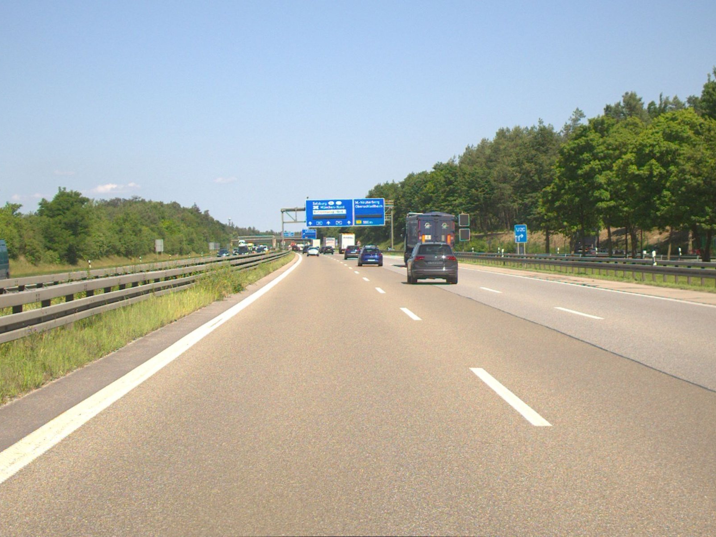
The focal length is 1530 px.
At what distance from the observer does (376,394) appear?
1506 cm

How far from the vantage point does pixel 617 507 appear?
8.83 m

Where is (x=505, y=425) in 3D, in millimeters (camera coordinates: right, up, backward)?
(1227, -1294, -12713)

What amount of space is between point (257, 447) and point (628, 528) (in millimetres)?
3770

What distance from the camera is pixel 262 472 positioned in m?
10.1

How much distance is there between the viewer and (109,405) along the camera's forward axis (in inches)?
552

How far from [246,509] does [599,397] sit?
23.1ft

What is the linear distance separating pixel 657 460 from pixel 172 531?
4093mm

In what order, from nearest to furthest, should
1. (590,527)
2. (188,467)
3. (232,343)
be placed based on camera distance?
(590,527) → (188,467) → (232,343)

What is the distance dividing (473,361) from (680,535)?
11396 millimetres

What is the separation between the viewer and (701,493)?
9.31 meters

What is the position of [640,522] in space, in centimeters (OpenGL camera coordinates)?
(152, -136, -826)

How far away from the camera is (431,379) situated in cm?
1688

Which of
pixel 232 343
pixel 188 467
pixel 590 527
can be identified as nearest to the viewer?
pixel 590 527

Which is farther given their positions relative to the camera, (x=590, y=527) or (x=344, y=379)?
(x=344, y=379)

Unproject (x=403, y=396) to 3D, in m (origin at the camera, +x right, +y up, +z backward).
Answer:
(0.44, -1.24, -14.95)

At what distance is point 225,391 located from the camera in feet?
50.4

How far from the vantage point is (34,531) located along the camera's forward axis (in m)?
8.02

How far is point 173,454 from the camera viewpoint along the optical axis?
35.8 ft

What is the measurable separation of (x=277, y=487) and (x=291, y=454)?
137cm

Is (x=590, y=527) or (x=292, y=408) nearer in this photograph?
(x=590, y=527)

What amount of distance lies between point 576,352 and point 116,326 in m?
6.42

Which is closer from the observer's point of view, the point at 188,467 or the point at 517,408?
the point at 188,467
